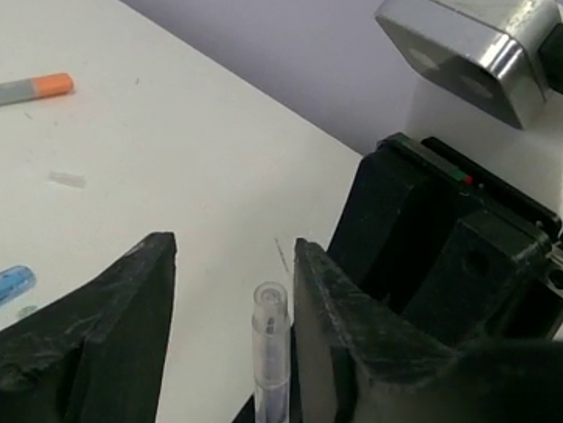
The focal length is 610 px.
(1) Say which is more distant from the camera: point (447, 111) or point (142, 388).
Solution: Point (447, 111)
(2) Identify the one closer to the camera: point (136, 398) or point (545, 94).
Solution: Point (136, 398)
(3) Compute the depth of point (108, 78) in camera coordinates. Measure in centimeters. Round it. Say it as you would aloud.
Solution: Seventy centimetres
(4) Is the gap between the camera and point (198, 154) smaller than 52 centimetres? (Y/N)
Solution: N
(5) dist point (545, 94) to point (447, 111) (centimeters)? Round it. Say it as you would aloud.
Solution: Three centimetres
